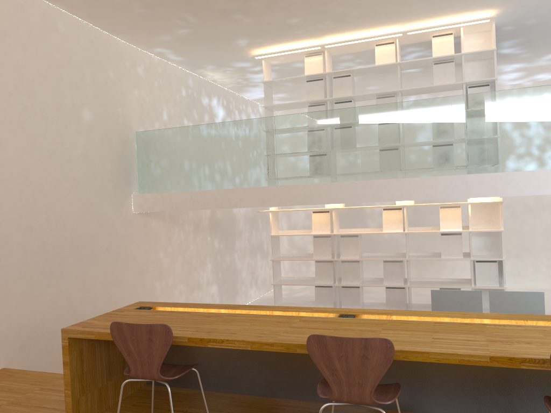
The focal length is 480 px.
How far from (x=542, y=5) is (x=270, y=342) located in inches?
197

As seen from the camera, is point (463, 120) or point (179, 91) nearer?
point (463, 120)

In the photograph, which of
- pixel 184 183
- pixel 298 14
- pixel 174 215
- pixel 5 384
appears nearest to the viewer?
pixel 5 384

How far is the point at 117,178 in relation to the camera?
552 cm

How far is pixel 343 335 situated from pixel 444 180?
2625 millimetres

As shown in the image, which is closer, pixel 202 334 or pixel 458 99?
pixel 202 334

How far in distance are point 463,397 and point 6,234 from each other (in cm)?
377

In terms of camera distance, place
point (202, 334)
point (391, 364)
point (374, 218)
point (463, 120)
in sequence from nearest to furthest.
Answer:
point (202, 334)
point (391, 364)
point (463, 120)
point (374, 218)

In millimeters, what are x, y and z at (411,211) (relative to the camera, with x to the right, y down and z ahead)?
(2794, 105, 9812)

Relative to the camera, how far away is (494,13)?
541 centimetres

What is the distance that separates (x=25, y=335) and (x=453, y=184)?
415cm

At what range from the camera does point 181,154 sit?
5639 millimetres

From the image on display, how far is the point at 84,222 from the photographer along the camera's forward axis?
4994 mm

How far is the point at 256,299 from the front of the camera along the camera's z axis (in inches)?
363

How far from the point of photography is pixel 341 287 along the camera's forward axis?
6.22 meters

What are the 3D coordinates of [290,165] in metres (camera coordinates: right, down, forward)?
(0.16, -0.45, 5.17)

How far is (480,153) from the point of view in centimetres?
452

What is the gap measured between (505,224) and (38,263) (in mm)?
8189

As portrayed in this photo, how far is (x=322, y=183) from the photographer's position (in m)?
5.06

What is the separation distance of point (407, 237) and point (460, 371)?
3.29m

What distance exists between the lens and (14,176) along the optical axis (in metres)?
4.21

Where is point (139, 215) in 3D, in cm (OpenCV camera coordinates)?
(-167, 12, 588)
